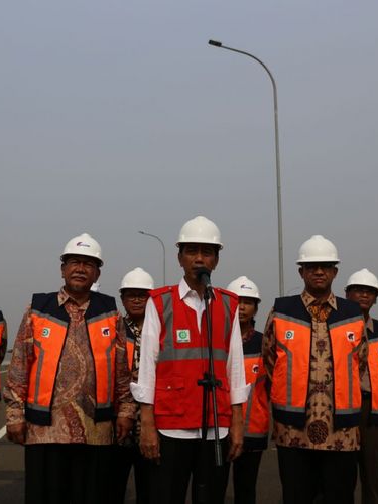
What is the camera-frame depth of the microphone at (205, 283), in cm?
432.4
